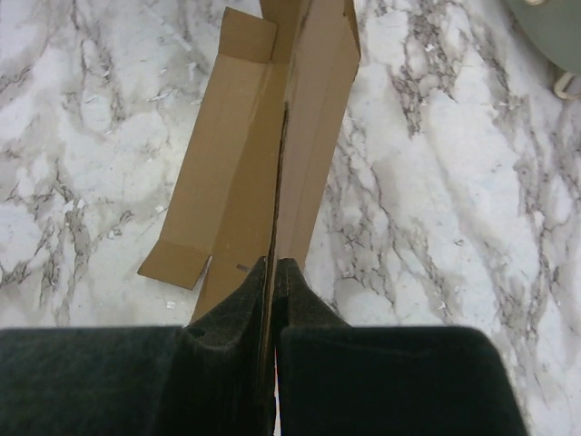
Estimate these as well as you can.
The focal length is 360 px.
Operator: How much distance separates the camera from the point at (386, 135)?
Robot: 32.5 centimetres.
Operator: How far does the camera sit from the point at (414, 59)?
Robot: 33.4 centimetres.
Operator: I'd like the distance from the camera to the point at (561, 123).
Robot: 33.4 centimetres.
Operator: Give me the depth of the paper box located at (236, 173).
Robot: 31.0 centimetres.
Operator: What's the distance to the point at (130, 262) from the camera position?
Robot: 30.3 centimetres.
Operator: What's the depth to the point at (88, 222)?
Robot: 30.5 centimetres.
